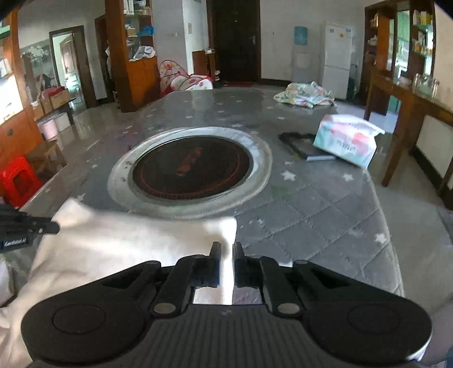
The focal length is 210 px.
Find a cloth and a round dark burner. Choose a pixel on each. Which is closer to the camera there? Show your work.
Cloth: pixel (302, 95), depth ≈ 66.2 cm
Round dark burner: pixel (191, 168), depth ≈ 38.3 cm
Comparison: 38.3 < 66.2
Closer: round dark burner
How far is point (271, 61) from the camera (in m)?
3.481
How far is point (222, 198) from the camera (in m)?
0.313
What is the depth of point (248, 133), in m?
0.478
